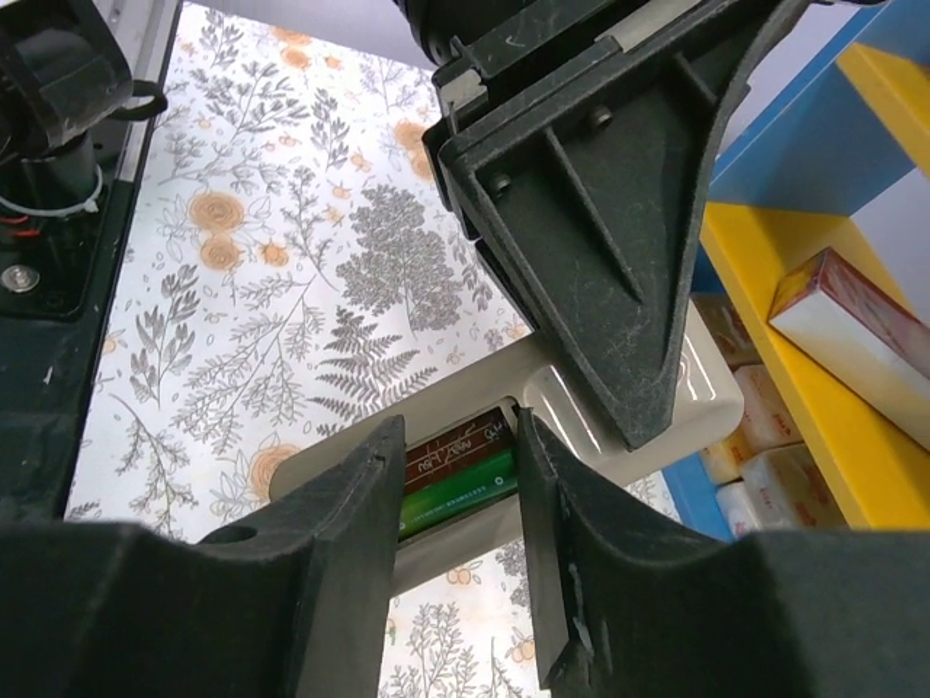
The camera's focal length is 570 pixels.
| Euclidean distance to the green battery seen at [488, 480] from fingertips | 15 mm |
